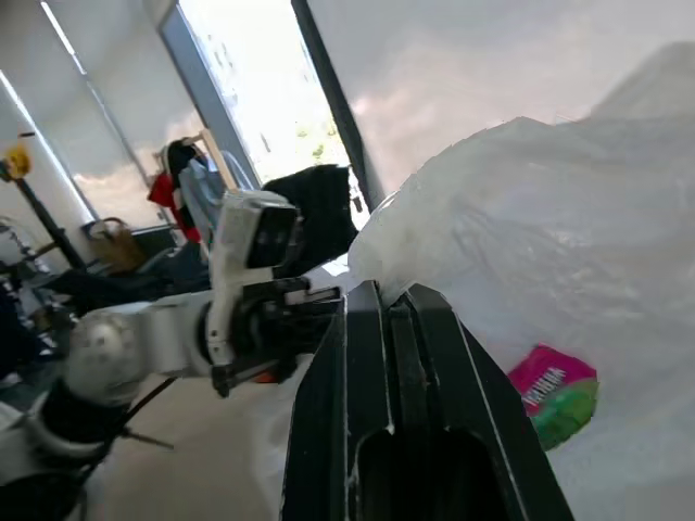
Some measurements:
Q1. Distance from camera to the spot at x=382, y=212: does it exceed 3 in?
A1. Yep

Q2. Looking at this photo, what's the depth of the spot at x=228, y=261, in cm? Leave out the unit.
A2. 26.1

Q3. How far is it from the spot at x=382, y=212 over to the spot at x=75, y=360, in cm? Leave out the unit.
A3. 28.5

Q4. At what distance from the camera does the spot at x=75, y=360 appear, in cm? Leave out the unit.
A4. 30.1

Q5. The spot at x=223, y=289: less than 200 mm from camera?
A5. Nope

